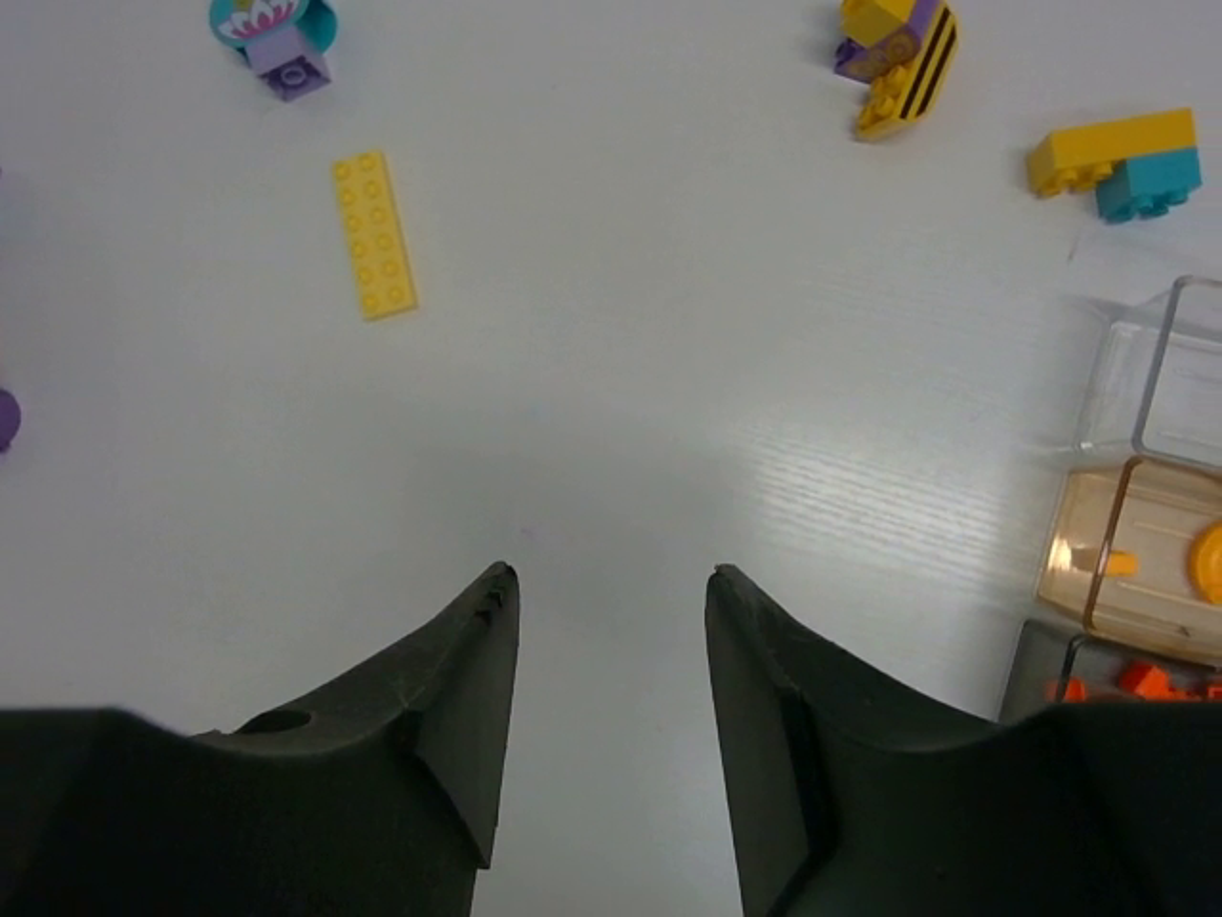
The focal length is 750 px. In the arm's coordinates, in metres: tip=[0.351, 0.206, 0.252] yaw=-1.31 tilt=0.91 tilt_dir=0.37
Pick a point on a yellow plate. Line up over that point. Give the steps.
Yellow plate: at (377, 234)
Going straight down, the gripper lands at: (687, 534)
Error right in the image ≈ -0.174 m
Error up in the image ≈ 0.174 m
Image right, in the arm's axes = (cos(yaw), sin(yaw)) = (cos(-1.31), sin(-1.31)) = (0.258, -0.966)
Image up, in the arm's axes = (-sin(yaw), cos(yaw)) = (0.966, 0.258)
Move = error right × image right + error up × image up = -0.174 × (0.258, -0.966) + 0.174 × (0.966, 0.258) = (0.123, 0.213) m
Goal = tip + move = (0.351, 0.206) + (0.123, 0.213) = (0.474, 0.419) m
Distance to move = √(0.123² + 0.213²) = 0.246 m
Already lined up (within 0.02 m)? 0.246 ≥ 0.02, so no
